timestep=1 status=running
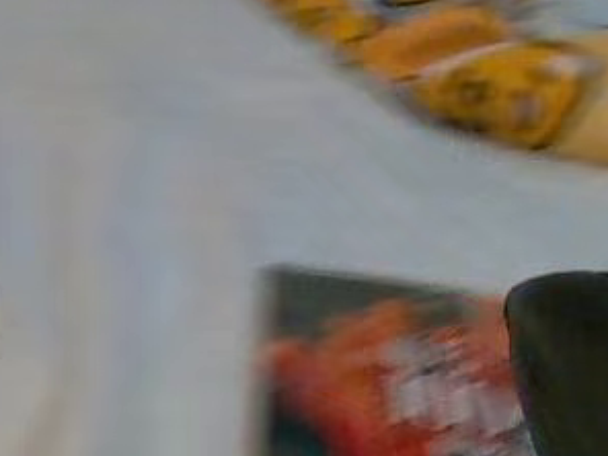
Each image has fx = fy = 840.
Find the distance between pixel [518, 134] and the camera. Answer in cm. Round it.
54
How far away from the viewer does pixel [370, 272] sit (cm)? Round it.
40
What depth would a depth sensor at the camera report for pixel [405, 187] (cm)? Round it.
47
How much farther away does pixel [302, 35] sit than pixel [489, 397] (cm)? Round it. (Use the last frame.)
30
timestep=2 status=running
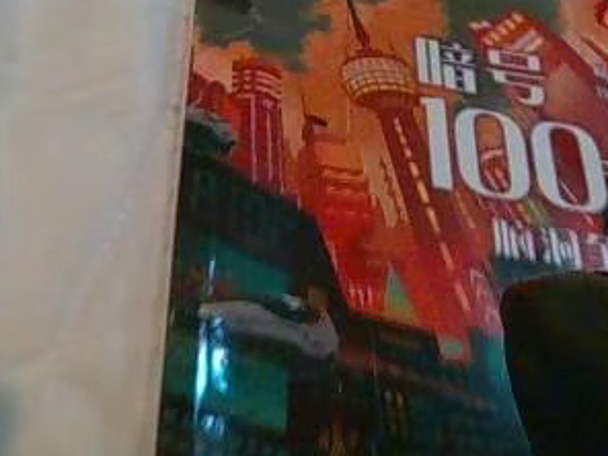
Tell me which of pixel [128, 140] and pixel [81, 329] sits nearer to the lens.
pixel [81, 329]
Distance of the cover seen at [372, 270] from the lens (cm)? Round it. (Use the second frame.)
18
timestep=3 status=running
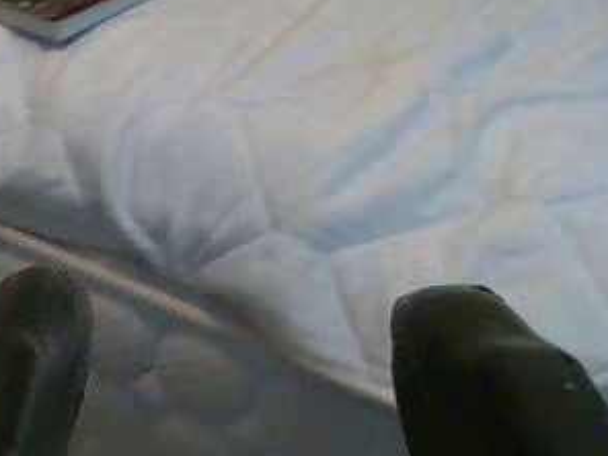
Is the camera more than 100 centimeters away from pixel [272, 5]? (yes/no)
No
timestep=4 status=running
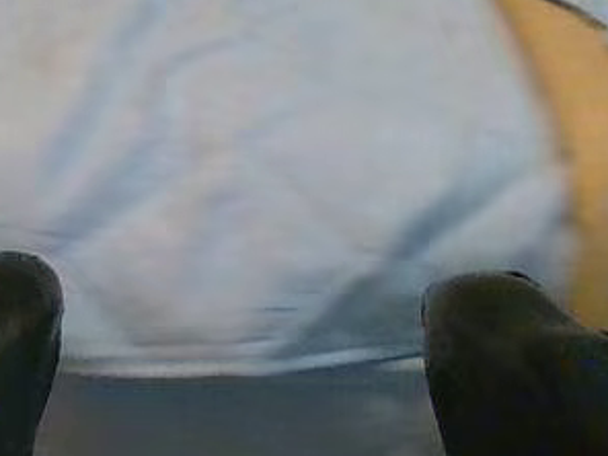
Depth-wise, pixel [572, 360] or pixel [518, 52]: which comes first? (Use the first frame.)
pixel [572, 360]
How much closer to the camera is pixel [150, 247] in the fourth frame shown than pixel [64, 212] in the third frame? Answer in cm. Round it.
7
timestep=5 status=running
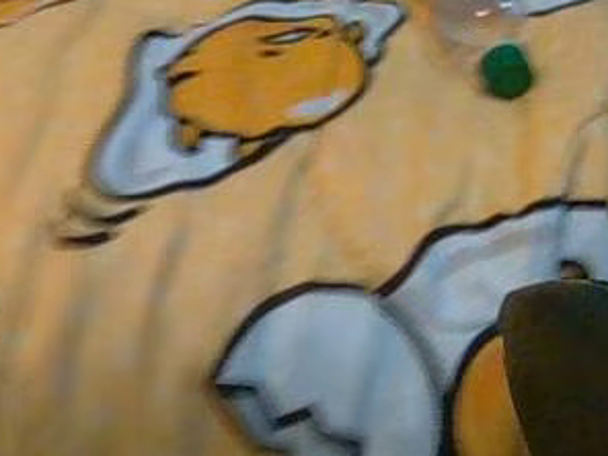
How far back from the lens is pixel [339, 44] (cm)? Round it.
52
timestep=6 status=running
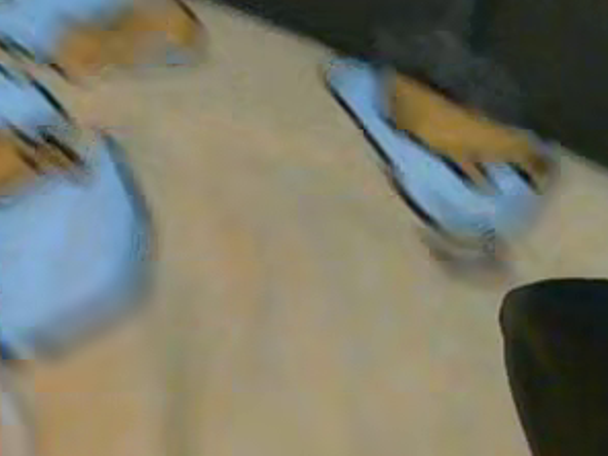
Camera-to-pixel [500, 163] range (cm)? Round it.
43
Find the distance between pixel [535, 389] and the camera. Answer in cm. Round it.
10
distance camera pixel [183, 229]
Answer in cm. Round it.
35
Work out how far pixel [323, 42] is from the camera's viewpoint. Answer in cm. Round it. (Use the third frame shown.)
56
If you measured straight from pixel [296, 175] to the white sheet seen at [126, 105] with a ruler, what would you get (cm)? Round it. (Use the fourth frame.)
11
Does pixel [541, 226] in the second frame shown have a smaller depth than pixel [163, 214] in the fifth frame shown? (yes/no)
Yes
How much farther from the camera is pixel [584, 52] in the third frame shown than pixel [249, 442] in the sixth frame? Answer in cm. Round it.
29
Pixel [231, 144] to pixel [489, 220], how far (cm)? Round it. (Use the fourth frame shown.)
14
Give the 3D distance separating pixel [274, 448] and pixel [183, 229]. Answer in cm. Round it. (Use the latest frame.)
11
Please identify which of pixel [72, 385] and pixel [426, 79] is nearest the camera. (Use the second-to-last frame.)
pixel [72, 385]
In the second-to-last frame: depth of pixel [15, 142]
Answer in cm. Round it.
40
